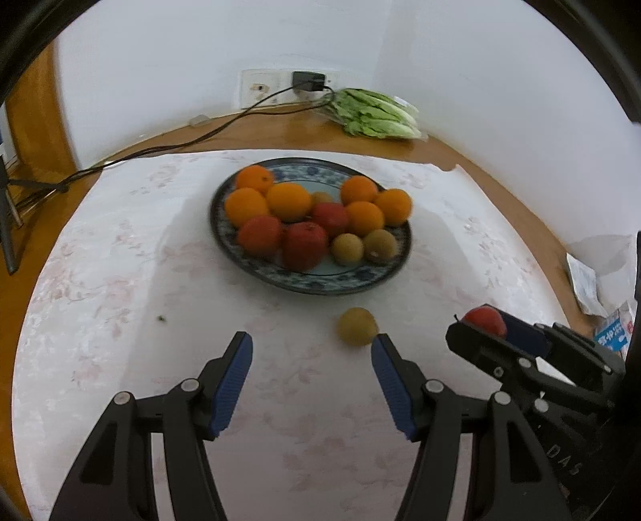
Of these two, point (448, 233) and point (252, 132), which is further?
point (252, 132)

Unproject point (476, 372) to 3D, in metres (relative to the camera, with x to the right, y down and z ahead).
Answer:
(0.132, 0.078, 0.153)

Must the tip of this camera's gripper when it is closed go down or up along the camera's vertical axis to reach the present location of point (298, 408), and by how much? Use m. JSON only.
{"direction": "down", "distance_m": 0.042}

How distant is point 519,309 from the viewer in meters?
0.197

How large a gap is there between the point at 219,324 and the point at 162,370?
5.0 cm

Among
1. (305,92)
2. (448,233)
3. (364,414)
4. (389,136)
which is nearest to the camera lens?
(364,414)

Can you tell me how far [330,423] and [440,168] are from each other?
446 mm

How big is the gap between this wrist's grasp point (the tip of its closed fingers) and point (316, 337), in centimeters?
2.6

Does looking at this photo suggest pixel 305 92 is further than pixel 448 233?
Yes

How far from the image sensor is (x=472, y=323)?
4.26 inches

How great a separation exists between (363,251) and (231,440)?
0.157m

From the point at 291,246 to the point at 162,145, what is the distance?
0.325 m

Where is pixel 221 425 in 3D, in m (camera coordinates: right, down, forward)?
(-0.030, 0.050, 0.067)

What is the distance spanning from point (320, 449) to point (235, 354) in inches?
3.04

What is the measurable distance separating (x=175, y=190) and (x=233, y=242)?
0.392 ft

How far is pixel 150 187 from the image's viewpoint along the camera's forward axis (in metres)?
0.224

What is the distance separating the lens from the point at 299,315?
0.164m

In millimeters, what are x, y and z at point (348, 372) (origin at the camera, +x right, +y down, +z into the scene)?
(23, 61, 144)

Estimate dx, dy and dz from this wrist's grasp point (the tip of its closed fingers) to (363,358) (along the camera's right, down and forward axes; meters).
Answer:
(0.034, 0.020, 0.021)

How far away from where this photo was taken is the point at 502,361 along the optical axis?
8.5cm

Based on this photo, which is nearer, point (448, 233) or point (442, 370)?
point (442, 370)

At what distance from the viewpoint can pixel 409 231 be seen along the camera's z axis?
206 millimetres

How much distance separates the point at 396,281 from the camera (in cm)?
19.5

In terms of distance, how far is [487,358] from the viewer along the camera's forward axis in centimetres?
9.3

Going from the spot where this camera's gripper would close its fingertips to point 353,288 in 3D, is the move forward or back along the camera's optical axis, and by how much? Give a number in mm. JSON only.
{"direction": "forward", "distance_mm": 30}

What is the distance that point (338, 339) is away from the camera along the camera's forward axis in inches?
6.19

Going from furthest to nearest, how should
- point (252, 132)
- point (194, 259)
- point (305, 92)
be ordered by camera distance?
point (305, 92) > point (252, 132) > point (194, 259)
